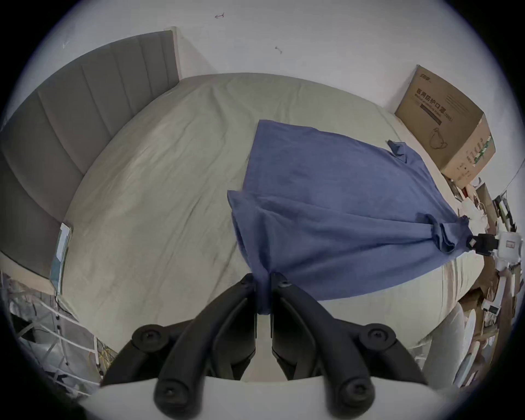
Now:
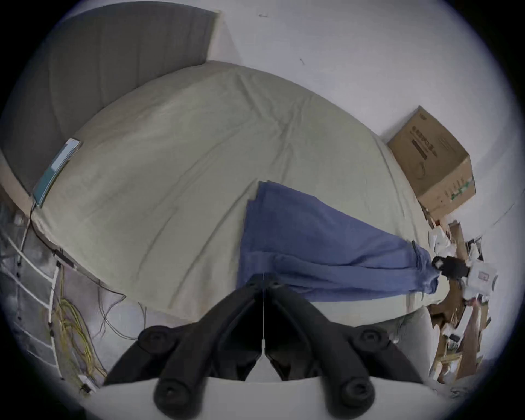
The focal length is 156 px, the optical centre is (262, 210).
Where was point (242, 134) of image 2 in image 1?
[214, 176]
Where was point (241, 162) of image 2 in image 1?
[215, 222]
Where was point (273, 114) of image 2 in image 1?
[251, 130]
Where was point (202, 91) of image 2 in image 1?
[170, 127]
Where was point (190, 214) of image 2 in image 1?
[175, 298]
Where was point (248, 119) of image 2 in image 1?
[221, 150]
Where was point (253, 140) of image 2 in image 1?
[228, 180]
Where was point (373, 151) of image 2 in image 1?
[384, 131]
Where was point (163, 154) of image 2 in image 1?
[138, 231]
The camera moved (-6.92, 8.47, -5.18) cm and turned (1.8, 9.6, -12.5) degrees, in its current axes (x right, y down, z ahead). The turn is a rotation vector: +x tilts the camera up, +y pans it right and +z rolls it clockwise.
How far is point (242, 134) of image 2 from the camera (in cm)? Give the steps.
In image 1: (214, 176)
Lens distortion: too large to triangulate
Depth by eye ~ 29.4 cm
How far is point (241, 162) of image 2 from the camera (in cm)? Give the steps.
In image 1: (215, 222)
Lens distortion: small
Without the rotation = (215, 222) rotated by (-1.8, -9.6, 12.5) degrees = (183, 214)
Disparity in x = 183 - 241 = -58 px
Pixels from centre = 183 - 262 = -79 px
Depth = (focal length * move right - pixels from centre * move ahead) / disparity = (156 * (-6.92) - (-79) * (-5.18)) / (-58) = (-1079.52 - 409.22) / (-58) = -1488.74 / (-58) = 25.7 cm
